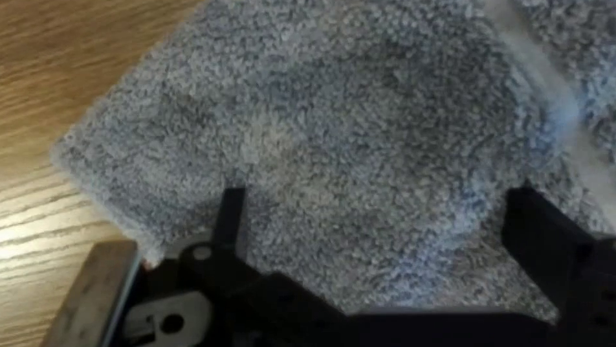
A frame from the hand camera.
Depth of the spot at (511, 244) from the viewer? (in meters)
~0.158 m
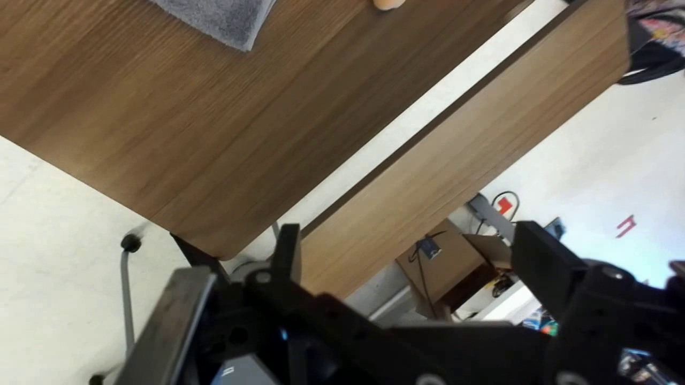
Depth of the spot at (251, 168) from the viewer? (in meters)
~0.541 m
